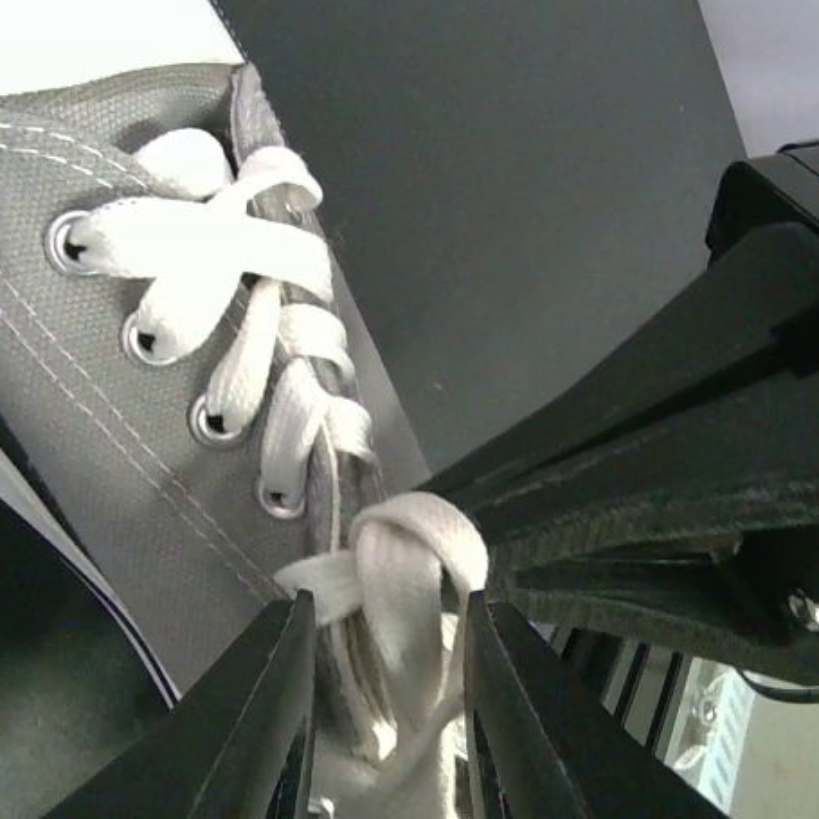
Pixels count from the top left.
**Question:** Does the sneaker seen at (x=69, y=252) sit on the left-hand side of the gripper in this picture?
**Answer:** yes

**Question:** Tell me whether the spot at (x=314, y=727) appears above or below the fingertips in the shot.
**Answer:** below

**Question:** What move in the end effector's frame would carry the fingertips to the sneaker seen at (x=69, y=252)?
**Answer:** left: 4.5 centimeters, up: 4.6 centimeters, forward: 2.4 centimeters

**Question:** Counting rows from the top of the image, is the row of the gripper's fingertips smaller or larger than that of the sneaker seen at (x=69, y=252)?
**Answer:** larger

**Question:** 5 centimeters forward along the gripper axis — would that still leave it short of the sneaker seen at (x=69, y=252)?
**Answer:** no

